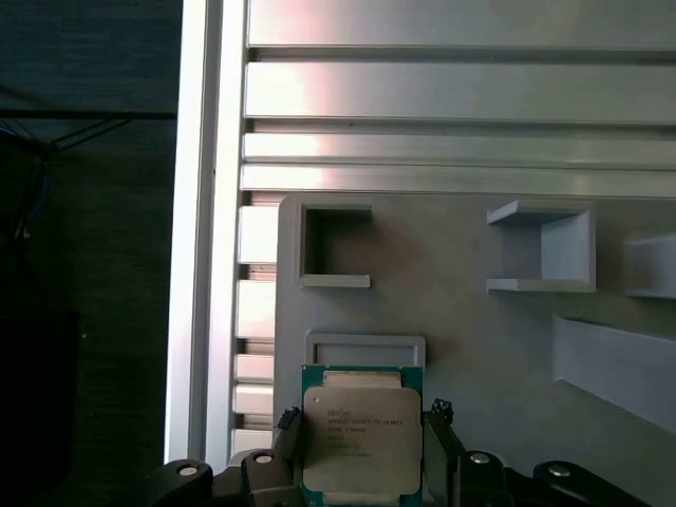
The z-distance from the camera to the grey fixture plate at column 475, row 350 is 0.21 m.
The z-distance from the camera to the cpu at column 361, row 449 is 0.15 m.
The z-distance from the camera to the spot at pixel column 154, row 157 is 1.08 m.
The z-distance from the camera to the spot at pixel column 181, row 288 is 0.23 m.
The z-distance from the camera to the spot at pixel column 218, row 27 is 0.23 m.
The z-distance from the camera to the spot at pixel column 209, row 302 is 0.23 m.
